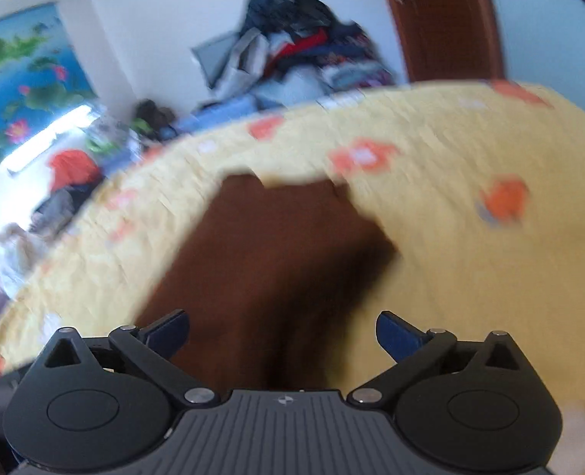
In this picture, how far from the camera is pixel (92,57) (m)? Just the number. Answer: 1.922
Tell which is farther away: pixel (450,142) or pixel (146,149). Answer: pixel (146,149)
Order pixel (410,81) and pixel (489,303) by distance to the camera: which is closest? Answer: pixel (489,303)
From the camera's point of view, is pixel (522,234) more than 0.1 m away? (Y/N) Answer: Y
